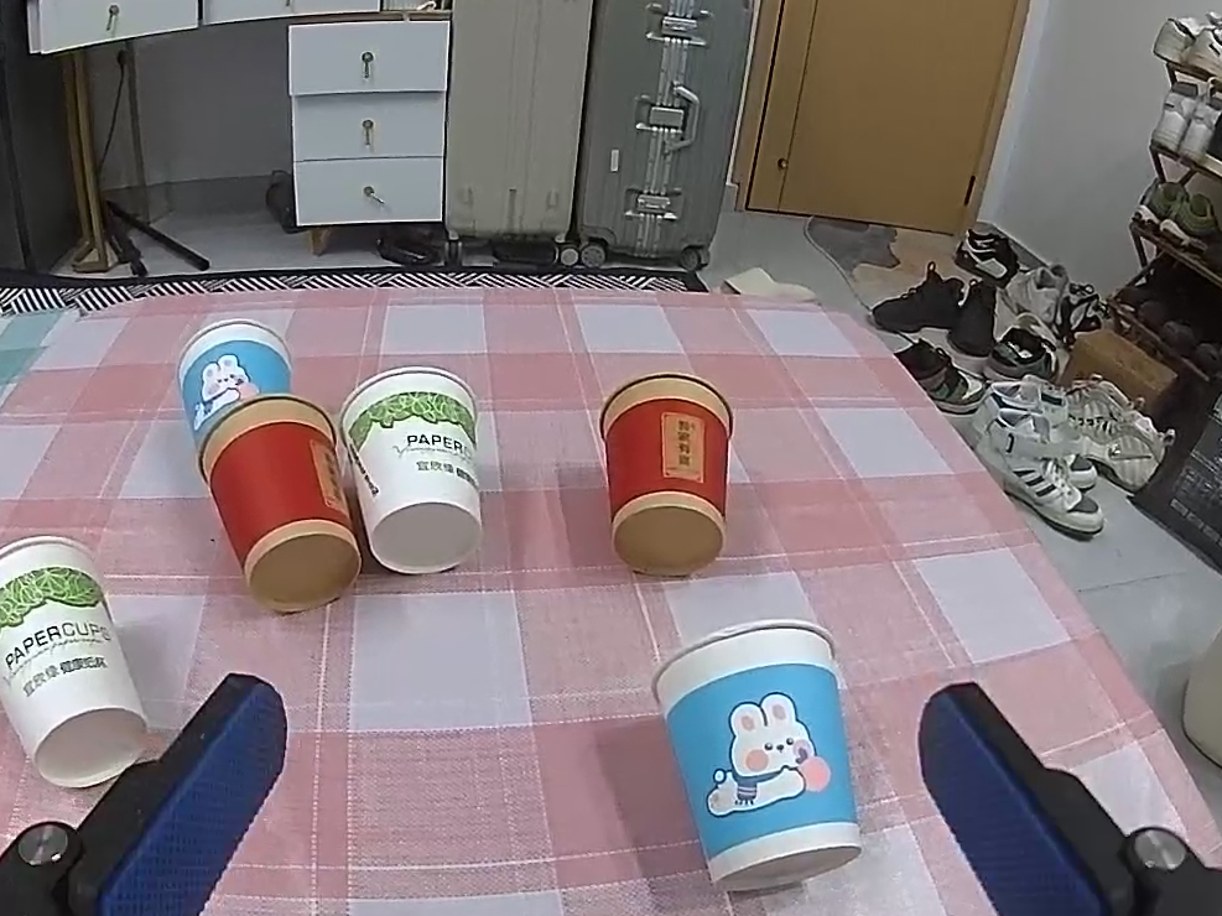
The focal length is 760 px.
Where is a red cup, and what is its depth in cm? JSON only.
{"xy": [665, 426], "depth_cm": 37.3}
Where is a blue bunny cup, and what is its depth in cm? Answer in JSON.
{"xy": [747, 699], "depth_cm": 24.8}
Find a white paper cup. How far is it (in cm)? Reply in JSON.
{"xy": [39, 622], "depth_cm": 22.9}
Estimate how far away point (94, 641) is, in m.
0.24
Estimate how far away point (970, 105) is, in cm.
222.1
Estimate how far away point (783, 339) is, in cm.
60.1
